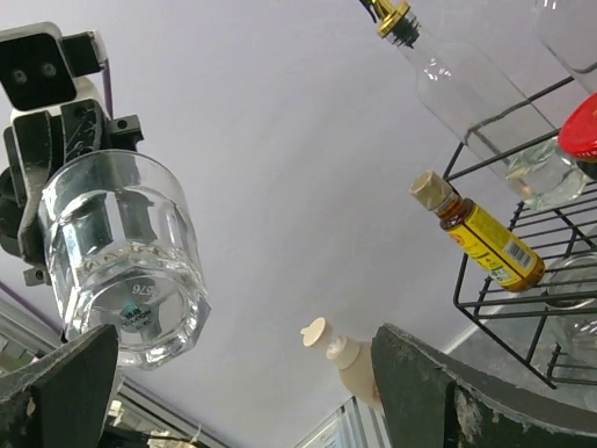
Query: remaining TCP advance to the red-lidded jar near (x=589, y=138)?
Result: Roughly 16.9 cm.
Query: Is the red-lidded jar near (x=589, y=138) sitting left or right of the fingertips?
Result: Easy: right.
